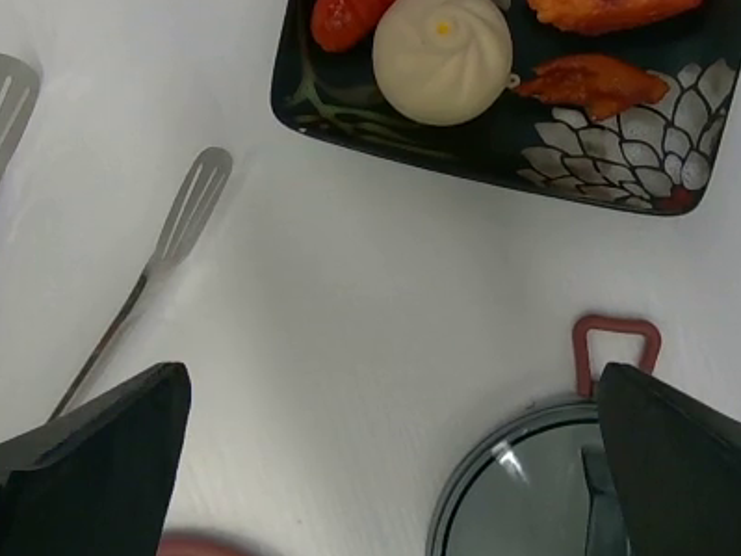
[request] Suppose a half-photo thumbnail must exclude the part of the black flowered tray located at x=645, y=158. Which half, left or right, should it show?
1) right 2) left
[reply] 2
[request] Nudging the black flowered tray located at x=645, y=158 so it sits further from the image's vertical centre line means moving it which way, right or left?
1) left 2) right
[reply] 2
